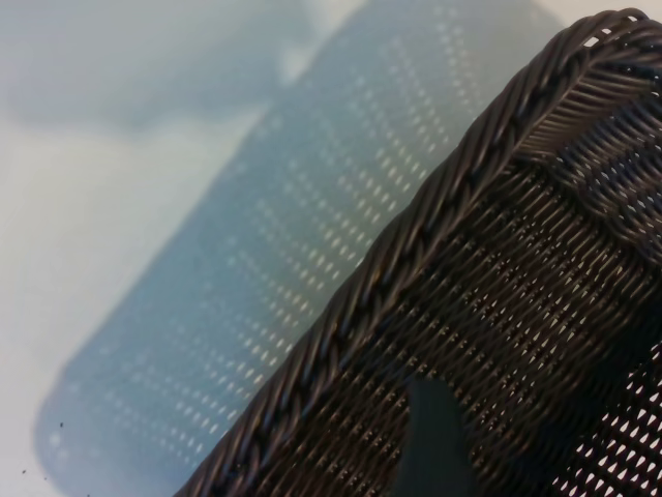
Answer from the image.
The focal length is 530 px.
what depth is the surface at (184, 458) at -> The camera is 23.4 centimeters from the surface at (184, 458).
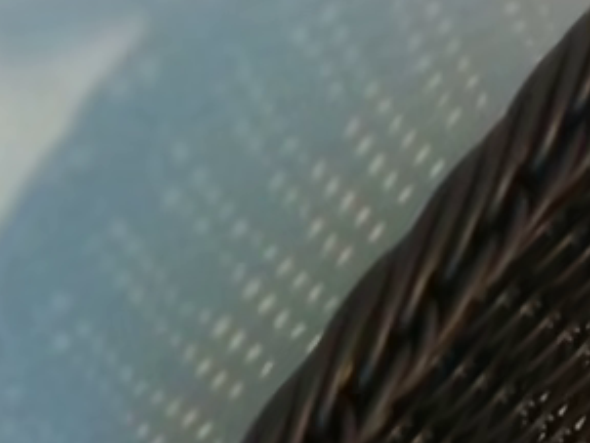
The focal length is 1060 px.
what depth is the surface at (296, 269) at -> The camera is 23.2 centimeters from the surface at (296, 269).
